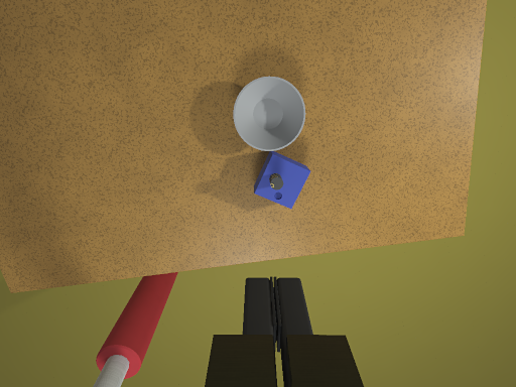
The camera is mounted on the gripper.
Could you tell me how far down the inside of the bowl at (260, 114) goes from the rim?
3.3 centimeters
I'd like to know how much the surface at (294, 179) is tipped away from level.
0 deg
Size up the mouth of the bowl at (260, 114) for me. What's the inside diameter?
10.4 centimeters
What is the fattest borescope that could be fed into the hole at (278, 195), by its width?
1.3 centimeters
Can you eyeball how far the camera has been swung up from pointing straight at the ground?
18 deg
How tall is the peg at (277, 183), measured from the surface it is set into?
2.6 centimeters
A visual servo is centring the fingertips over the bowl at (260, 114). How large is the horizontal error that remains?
7.8 centimeters
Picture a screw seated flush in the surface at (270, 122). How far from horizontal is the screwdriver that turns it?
89 deg
